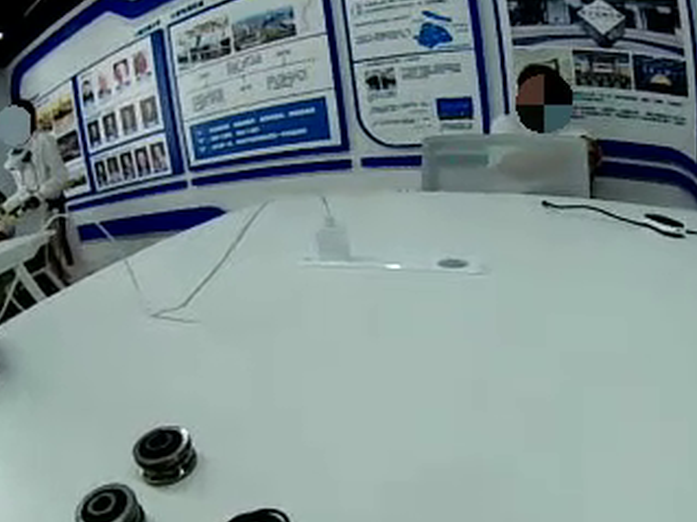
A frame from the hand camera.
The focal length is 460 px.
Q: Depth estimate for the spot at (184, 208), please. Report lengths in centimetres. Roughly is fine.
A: 315 cm
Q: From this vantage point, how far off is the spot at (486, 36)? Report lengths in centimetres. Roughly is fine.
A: 201 cm
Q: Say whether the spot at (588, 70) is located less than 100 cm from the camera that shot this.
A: no
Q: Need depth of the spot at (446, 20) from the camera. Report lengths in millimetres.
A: 2060 mm
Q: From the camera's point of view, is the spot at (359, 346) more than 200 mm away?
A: yes
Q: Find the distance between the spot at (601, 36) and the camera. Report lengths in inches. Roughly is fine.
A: 70 in
